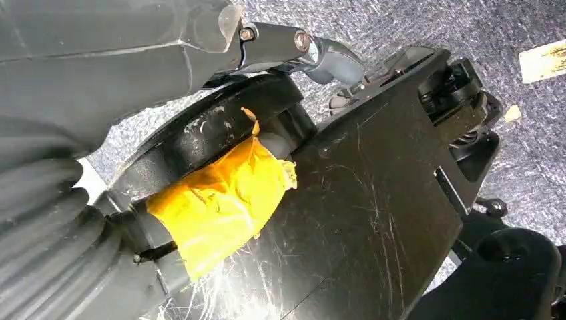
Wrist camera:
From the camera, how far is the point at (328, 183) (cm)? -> 13.1 centimetres.
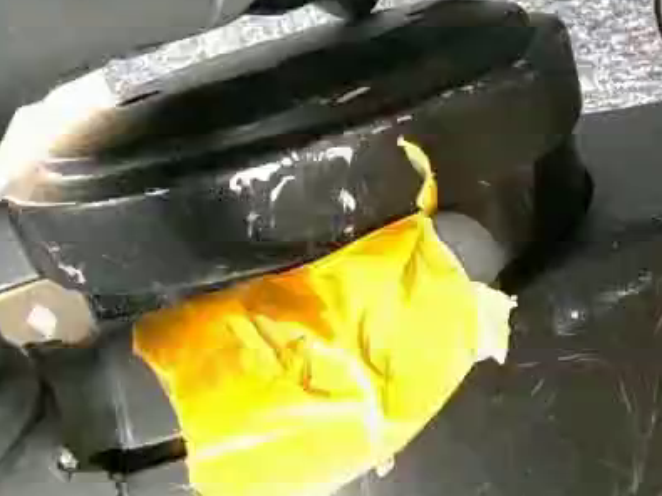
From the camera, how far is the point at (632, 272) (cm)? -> 12.2 centimetres.
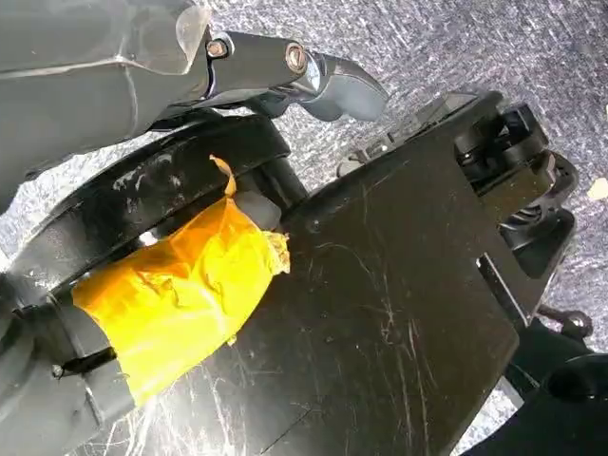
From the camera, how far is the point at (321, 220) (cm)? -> 13.4 centimetres.
